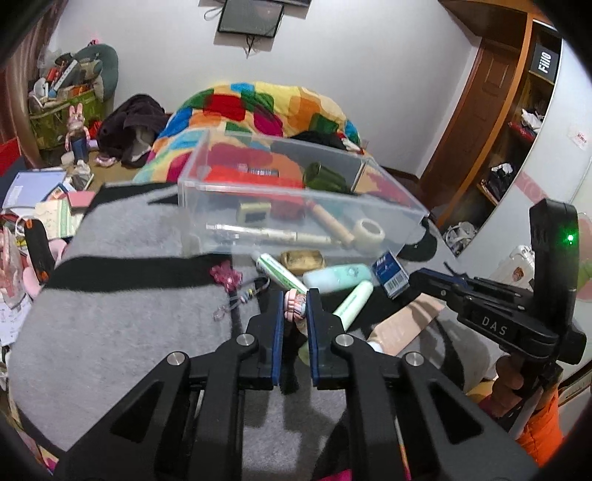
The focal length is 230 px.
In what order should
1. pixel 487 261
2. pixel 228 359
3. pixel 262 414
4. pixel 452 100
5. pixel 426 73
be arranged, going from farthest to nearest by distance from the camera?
pixel 452 100, pixel 426 73, pixel 487 261, pixel 262 414, pixel 228 359

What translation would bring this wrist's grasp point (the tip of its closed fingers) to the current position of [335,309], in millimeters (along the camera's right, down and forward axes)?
(33, 26, 56)

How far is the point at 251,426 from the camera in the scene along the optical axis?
99 millimetres

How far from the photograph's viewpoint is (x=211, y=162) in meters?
0.29

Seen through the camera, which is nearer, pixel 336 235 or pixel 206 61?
pixel 336 235

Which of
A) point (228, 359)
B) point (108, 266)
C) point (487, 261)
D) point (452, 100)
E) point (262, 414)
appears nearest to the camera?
point (228, 359)

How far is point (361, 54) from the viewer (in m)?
1.30

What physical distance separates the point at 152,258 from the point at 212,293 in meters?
0.07

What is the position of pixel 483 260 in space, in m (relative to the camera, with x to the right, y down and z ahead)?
(1.142, 0.133, 1.038)

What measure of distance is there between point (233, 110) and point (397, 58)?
1.64 m

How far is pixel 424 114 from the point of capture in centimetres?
176.5

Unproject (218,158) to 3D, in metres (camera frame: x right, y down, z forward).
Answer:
(-0.108, -0.111, 0.287)

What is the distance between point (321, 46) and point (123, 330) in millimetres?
1880

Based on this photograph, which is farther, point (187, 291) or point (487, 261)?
point (487, 261)

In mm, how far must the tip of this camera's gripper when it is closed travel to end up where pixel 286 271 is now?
60

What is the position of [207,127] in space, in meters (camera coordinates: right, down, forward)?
(-0.280, -0.349, 0.613)

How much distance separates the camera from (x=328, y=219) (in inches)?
8.04

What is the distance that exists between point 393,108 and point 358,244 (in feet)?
6.79

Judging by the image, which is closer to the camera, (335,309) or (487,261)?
(335,309)

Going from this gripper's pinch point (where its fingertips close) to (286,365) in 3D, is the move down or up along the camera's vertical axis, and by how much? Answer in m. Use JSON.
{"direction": "down", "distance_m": 0.051}

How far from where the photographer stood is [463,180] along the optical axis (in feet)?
5.50

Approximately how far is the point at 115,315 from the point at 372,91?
2.10m

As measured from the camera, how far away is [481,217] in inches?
52.60

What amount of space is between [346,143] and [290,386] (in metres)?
0.90

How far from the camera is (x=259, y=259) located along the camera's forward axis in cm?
20.0

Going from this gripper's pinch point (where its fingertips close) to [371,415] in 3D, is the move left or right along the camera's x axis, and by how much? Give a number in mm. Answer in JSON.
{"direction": "right", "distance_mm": 20}

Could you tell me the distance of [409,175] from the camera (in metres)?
2.34
